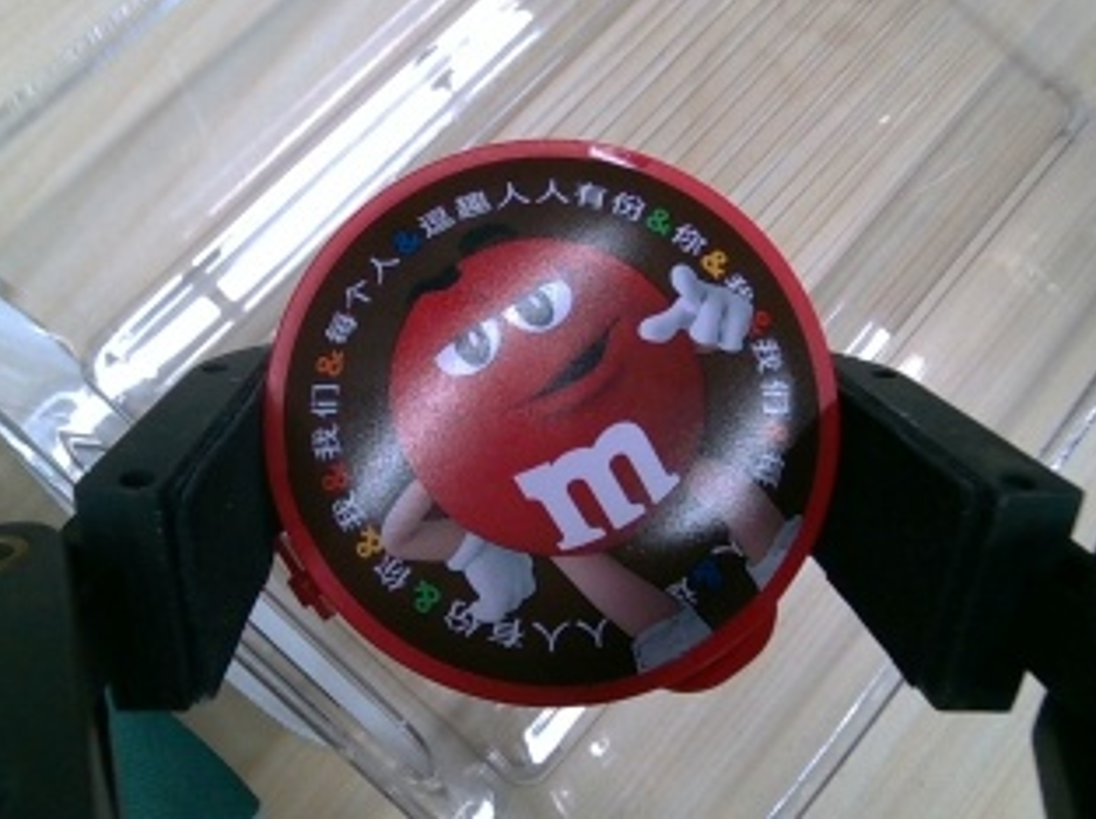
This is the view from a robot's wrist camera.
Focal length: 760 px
Jaw opening for the round red candy tin?
=> Maybe 2.3 inches.
How far from the camera would you say the round red candy tin is?
=> The round red candy tin sits about 3.0 inches away.
